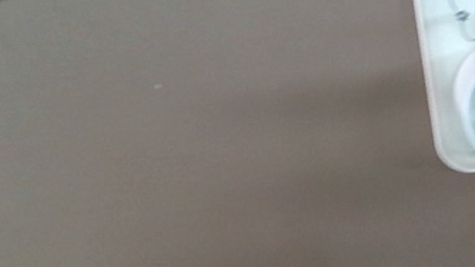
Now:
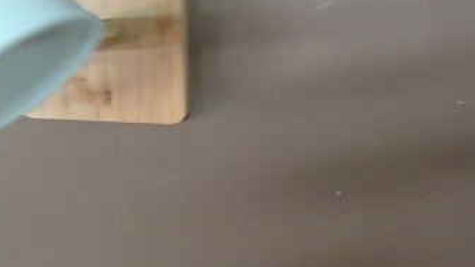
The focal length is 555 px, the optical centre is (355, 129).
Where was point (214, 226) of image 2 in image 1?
[29, 118]
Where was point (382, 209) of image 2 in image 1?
[204, 104]
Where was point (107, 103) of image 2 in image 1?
out of view
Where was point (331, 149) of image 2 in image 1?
[147, 37]
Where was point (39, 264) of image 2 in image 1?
out of view
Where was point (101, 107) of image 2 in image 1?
out of view
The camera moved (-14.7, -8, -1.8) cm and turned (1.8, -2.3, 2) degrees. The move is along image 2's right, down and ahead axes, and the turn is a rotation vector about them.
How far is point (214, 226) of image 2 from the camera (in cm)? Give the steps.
In image 1: (29, 118)
Lens distortion: small
Corrected for the turn = (29, 118) rotated by (-1.8, 2.3, -2) degrees = (58, 146)
Disparity in x = 58 − 214 = -156 px
Pixels from centre = 58 − 355 = -297 px
Depth = (focal length × move right − pixels from centre × move ahead) / disparity = (555 × (-14.7) − (-297) × (-1.8)) / (-156) = (-8158.5 − 534.6) / (-156) = -8693.1 / (-156) = 55.7 cm
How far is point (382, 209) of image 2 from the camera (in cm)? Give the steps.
In image 1: (204, 104)
Lens distortion: small
Corrected for the turn = (204, 104) rotated by (-1.8, 2.3, -2) degrees = (227, 126)
Disparity in x = 227 − 382 = -155 px
Pixels from centre = 227 − 355 = -128 px
Depth = (focal length × move right − pixels from centre × move ahead) / disparity = (555 × (-14.7) − (-128) × (-1.8)) / (-155) = (-8158.5 − 230.4) / (-155) = -8388.9 / (-155) = 54.1 cm
